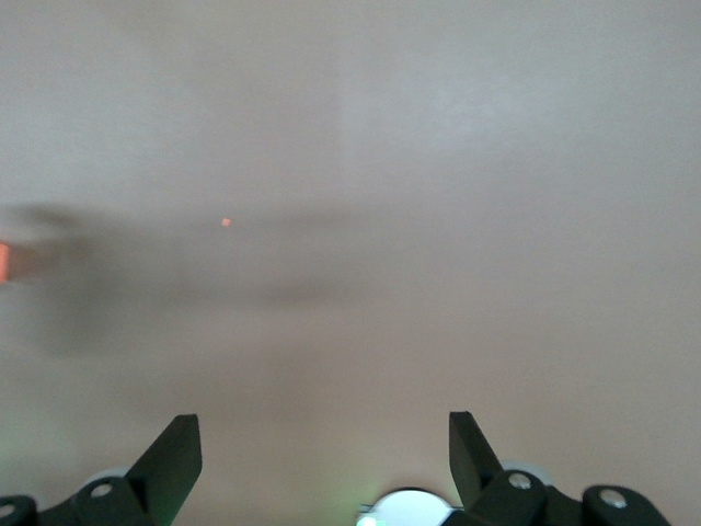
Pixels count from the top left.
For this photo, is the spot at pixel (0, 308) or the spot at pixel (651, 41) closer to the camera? The spot at pixel (651, 41) is in front.
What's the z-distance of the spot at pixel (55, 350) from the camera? Roughly 28.9 inches from the viewpoint.
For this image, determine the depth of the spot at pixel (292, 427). About 28.8 inches.
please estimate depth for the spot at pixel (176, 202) Around 25.4 inches.
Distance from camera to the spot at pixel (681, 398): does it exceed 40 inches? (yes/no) No.
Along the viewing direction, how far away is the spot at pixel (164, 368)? Looks like 28.6 inches.
